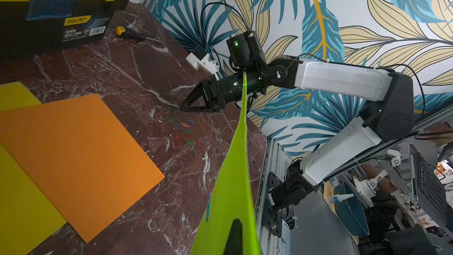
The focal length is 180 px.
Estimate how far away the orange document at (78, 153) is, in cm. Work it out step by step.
Physical size ≈ 21.0 cm
Edges: (37, 105), (126, 209)
Size in pixels = √((126 − 37)² + (209 − 105)²) = 137 px
Distance from the camera = focal length × physical size ÷ size in pixels = 180 × 21.0 ÷ 137 = 27.6 cm
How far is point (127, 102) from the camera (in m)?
0.41
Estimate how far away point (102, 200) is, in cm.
28.3
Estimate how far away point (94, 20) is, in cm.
37.7
